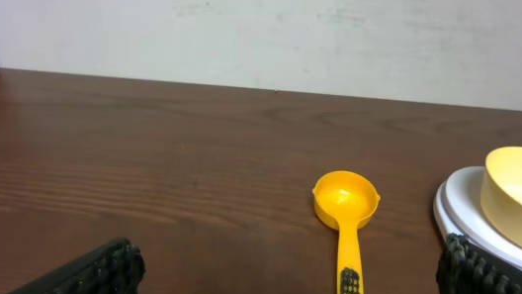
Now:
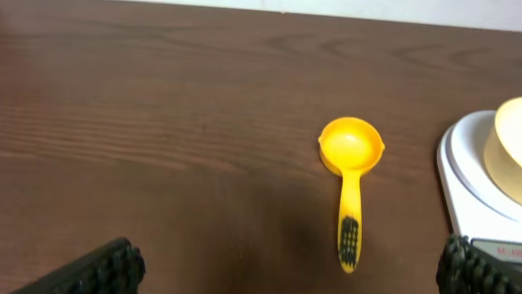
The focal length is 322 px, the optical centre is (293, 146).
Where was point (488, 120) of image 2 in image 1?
[479, 172]
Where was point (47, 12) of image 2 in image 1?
[54, 86]
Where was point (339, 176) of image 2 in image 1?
[335, 229]
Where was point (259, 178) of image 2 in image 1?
[251, 232]
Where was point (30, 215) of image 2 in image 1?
out of view
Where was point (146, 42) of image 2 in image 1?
[145, 111]
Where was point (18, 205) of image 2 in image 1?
out of view
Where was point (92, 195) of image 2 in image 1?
[67, 248]
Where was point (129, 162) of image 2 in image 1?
[113, 215]
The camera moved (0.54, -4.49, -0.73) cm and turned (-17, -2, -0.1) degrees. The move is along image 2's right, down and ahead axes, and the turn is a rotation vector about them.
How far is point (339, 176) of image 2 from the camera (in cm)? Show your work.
In image 1: (335, 229)
Lens distortion: small
Corrected for the turn = (335, 229) rotated by (17, 2, 0.1) degrees = (345, 132)
Parallax in y = 132 − 176 = -44 px
Pixels from centre = 132 − 146 = -14 px
Depth = (focal length × move down − pixels from centre × move ahead) / parallax = (322 × (-4.49) − (-14) × (-0.73)) / (-44) = (-1445.78 − 10.22) / (-44) = -1456 / (-44) = 33.1 cm
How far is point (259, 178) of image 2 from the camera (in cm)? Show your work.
In image 1: (251, 232)
Lens distortion: small
Corrected for the turn = (251, 232) rotated by (17, 2, 0.1) degrees = (264, 134)
Parallax in y = 134 − 178 = -44 px
Pixels from centre = 134 − 146 = -12 px
Depth = (focal length × move down − pixels from centre × move ahead) / parallax = (322 × (-4.49) − (-12) × (-0.73)) / (-44) = (-1445.78 − 8.76) / (-44) = -1454.54 / (-44) = 33.1 cm
